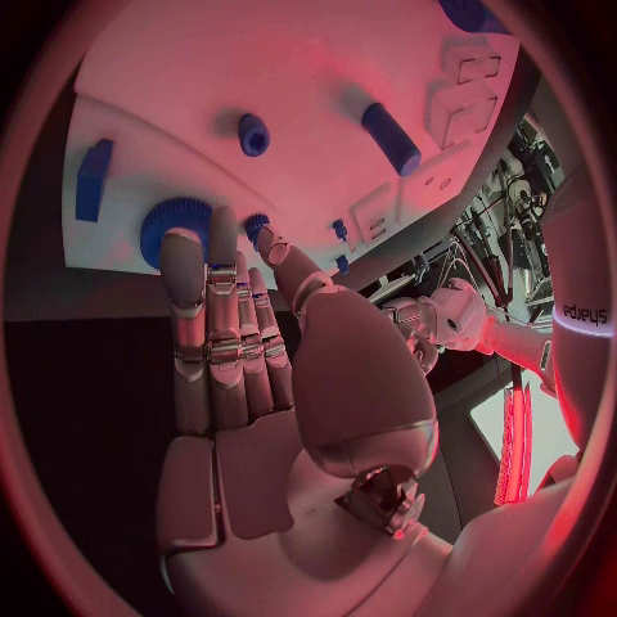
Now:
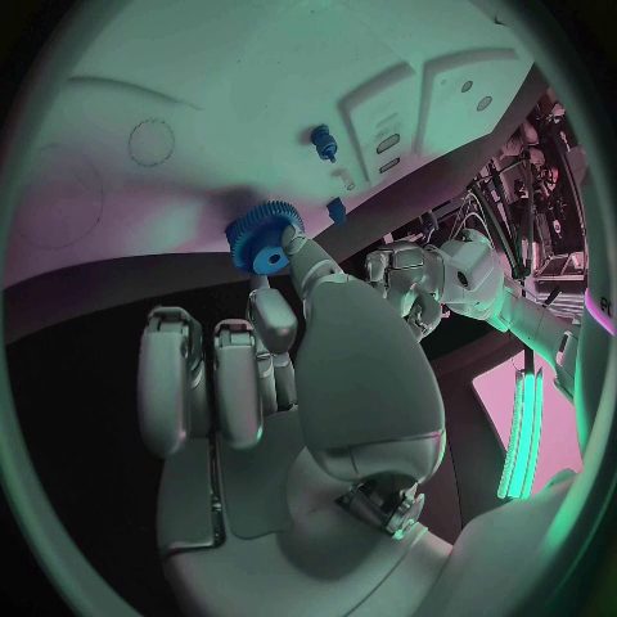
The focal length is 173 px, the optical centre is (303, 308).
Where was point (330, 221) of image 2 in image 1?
[337, 270]
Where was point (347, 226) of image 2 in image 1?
[350, 273]
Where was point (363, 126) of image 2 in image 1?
[362, 219]
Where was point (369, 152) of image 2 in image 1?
[365, 230]
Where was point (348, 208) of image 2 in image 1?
[350, 261]
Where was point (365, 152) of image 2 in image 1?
[363, 230]
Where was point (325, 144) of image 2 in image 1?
[341, 231]
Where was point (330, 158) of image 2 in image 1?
[343, 238]
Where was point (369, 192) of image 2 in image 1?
[365, 250]
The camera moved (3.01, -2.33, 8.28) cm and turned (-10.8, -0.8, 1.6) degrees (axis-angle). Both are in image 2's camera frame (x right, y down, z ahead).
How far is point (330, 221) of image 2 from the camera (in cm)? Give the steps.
Same point in image 1: (337, 270)
Lens distortion: too large to triangulate
Estimated depth ≈ 25.3 cm
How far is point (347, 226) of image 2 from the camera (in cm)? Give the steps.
Same point in image 1: (350, 273)
Lens distortion: too large to triangulate
Estimated depth ≈ 31.2 cm
